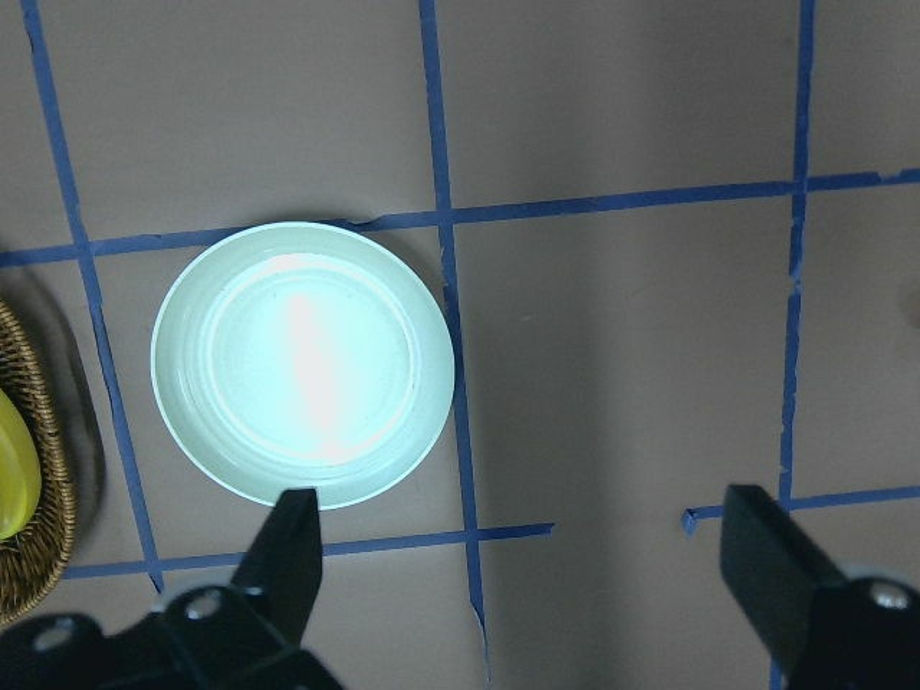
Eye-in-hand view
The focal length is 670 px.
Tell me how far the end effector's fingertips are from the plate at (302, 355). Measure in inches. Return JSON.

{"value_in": 12.8}

